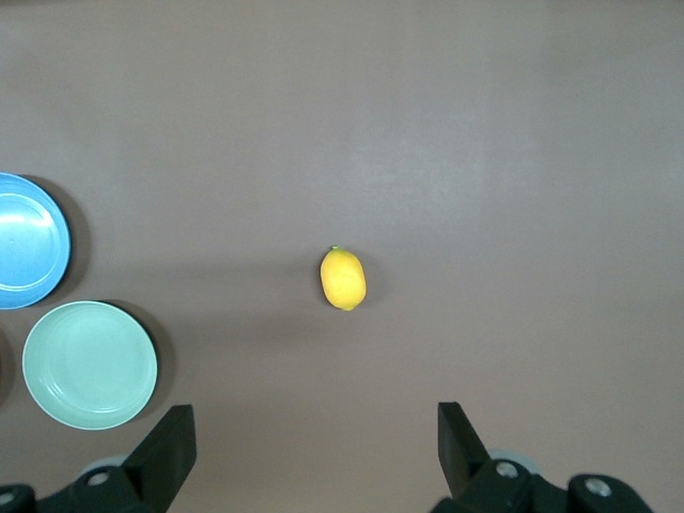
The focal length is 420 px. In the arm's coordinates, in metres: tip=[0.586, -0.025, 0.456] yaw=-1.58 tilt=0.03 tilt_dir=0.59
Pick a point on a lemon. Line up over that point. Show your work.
Lemon: pixel (343, 278)
Where the gripper would land: (339, 275)
Error right in the picture ≈ 0.005 m
Error up in the picture ≈ -0.004 m
Picture right, in the arm's axes = (cos(yaw), sin(yaw)) = (cos(-1.58), sin(-1.58)) = (-0.009, -1.000)
Picture up, in the arm's axes = (-sin(yaw), cos(yaw)) = (1.000, -0.009)
Move = error right × picture right + error up × picture up = 0.005 × (-0.009, -1.000) + (-0.004) × (1.000, -0.009) = (-0.004, -0.005) m
New position = tip + move = (0.586, -0.025) + (-0.004, -0.005) = (0.582, -0.030) m
Length of the move = √((-0.004)² + (-0.005)²) = 0.006 m
Already lined up (within 0.02 m)? 0.006 < 0.02, so yes
